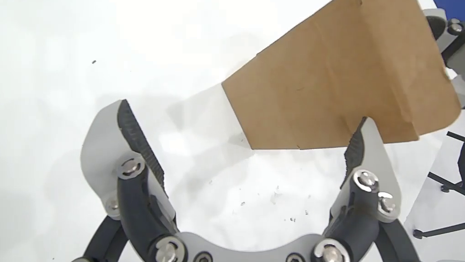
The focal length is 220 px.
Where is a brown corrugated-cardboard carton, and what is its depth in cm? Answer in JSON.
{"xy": [366, 55], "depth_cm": 11.0}
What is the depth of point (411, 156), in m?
0.367
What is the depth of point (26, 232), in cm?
14.7
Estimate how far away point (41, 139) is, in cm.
16.1
